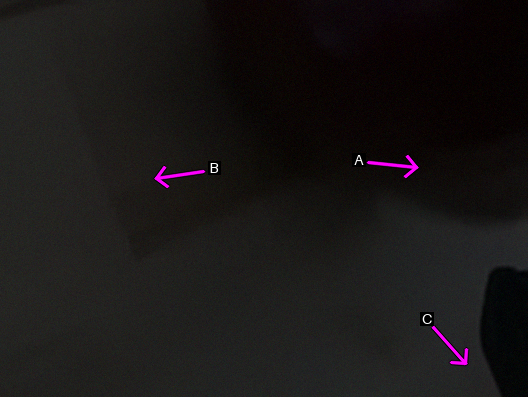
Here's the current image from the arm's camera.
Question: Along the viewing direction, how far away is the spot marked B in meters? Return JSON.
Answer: {"answer_m": 0.147}

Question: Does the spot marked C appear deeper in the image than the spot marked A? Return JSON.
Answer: {"answer": true}

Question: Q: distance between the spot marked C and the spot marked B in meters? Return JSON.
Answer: {"answer_m": 0.084}

